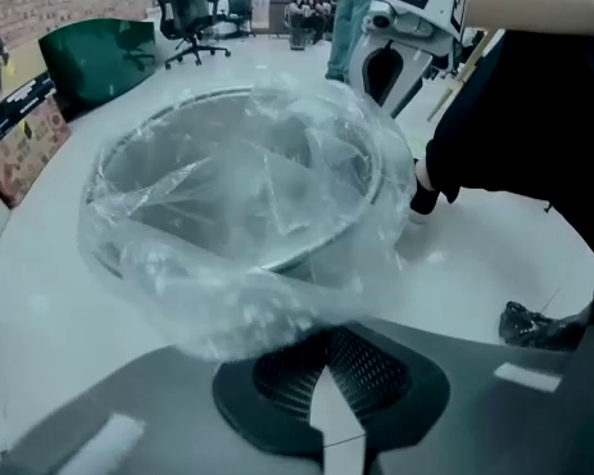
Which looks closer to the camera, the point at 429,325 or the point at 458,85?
the point at 429,325

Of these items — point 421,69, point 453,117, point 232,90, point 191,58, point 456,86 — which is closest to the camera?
point 421,69

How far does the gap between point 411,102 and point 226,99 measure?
1.317 metres

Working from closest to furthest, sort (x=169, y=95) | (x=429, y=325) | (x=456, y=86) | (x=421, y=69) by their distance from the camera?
(x=421, y=69) → (x=429, y=325) → (x=456, y=86) → (x=169, y=95)

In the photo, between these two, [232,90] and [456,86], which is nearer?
[232,90]

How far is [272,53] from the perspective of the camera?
5.148ft

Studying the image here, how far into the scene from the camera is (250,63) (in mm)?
1289

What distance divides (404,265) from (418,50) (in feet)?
1.335

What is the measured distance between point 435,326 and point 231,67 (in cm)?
199.4

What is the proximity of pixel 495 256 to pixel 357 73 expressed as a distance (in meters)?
0.630

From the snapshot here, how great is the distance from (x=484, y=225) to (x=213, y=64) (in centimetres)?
220.3

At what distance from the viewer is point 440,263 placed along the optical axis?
1.339 ft

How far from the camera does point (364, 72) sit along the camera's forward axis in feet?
0.566

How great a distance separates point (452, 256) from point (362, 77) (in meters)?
0.481

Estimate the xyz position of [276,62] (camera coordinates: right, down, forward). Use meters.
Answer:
(-0.227, -1.525, 1.322)

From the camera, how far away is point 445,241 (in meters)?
0.440

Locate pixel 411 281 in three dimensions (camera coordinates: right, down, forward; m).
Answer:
(0.253, 0.105, 0.387)

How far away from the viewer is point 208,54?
1610 mm

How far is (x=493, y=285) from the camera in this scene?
1.206 feet

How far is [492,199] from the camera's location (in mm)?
513

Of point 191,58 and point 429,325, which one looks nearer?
point 429,325

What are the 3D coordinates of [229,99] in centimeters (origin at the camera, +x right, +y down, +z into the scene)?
(-8.9, -16.8, 20.3)

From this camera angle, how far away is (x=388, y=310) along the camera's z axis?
356 millimetres
